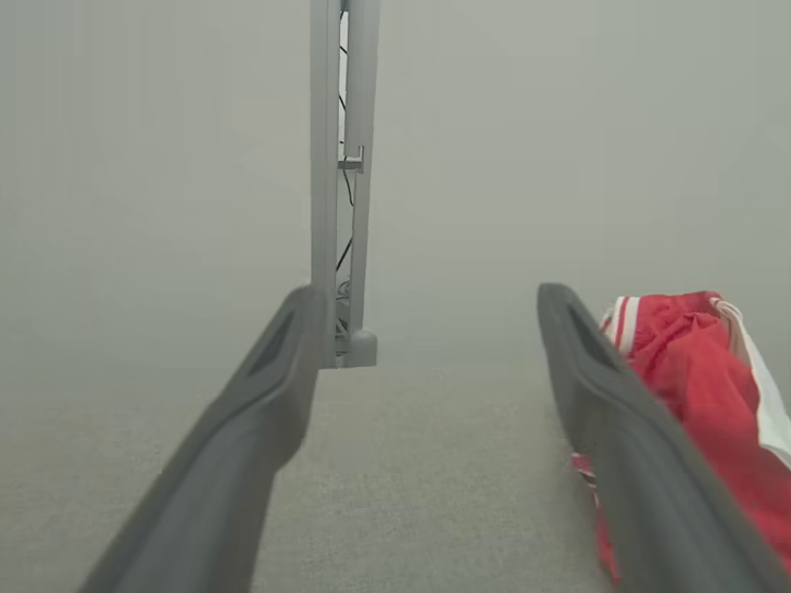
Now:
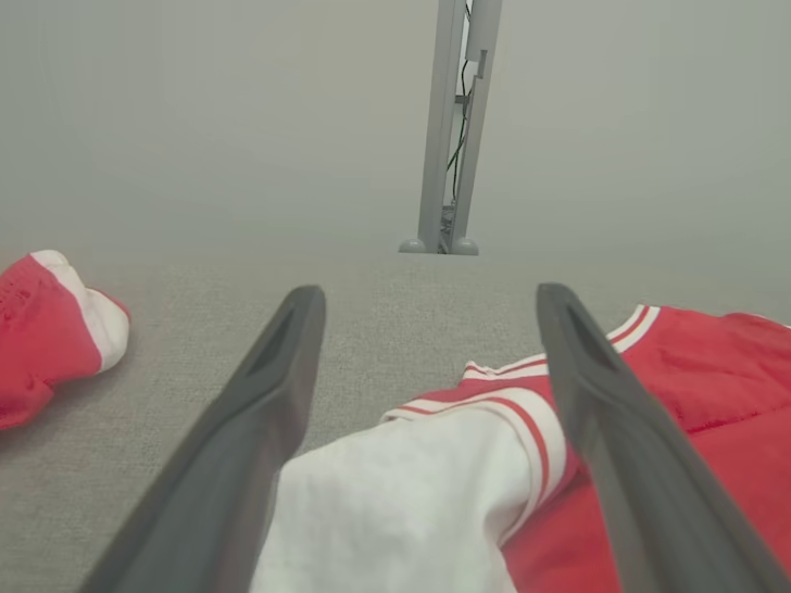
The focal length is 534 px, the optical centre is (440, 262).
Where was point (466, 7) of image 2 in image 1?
[340, 97]
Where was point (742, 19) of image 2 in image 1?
[607, 99]
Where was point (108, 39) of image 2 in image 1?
out of view
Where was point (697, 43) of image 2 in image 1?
[567, 124]
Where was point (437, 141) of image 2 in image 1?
[322, 232]
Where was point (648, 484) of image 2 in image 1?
on the gripper
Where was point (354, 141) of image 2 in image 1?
[233, 239]
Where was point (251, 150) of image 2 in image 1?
[118, 256]
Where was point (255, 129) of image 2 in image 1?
[122, 234]
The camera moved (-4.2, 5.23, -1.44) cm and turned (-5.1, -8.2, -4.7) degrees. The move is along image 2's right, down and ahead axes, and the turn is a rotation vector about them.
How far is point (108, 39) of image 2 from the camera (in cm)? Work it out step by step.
In image 1: out of view, so can't triangulate
Estimated depth ~ 61.2 cm
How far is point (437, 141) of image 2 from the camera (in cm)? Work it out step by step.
In image 1: (322, 232)
Lens distortion: small
With the camera's turn undone = (322, 232) rotated by (5.1, 8.2, 4.7) degrees = (404, 179)
Disparity in y = 179 - 141 = 38 px
Pixels from centre = 179 - 262 = -83 px
Depth = (focal length * move down - pixels from centre * move ahead) / disparity = (534 * 5.23 - (-83) * (-1.44)) / 38 = (2792.82 - 119.52) / 38 = 2673.3 / 38 = 70.4 cm
